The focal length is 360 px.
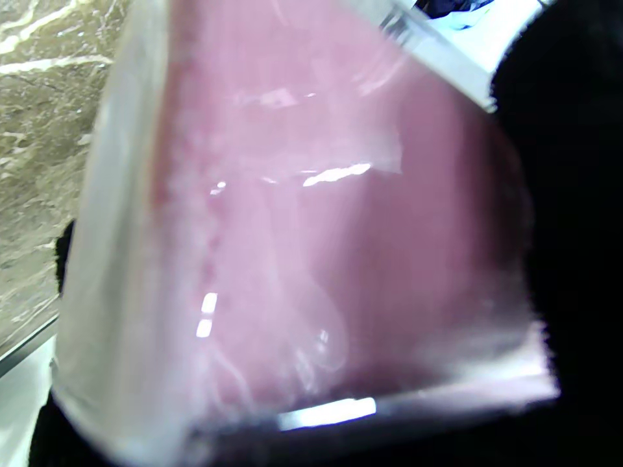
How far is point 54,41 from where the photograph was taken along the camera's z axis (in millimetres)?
169

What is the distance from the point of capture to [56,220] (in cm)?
29.0

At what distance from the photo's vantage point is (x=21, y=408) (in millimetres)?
459

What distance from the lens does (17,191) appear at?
22.6cm

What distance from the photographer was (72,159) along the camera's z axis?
25.0cm

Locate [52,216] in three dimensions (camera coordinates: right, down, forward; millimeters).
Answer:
(-221, -14, 281)

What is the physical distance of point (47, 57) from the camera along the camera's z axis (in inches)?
6.78

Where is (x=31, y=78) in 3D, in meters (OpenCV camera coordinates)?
(-0.149, -0.083, 0.173)

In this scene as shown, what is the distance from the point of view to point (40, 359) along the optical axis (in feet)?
1.617

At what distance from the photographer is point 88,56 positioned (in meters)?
0.192

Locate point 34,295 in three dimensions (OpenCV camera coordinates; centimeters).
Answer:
(-30.6, 6.9, 36.1)

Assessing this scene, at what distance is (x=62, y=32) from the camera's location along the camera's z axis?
16.9 cm
